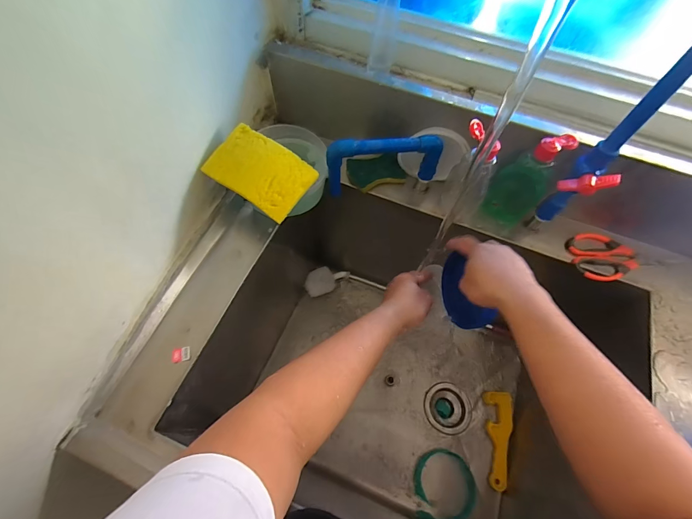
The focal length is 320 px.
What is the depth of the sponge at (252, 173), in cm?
48.2
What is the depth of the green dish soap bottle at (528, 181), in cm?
51.3
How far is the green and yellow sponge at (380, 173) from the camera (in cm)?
58.6
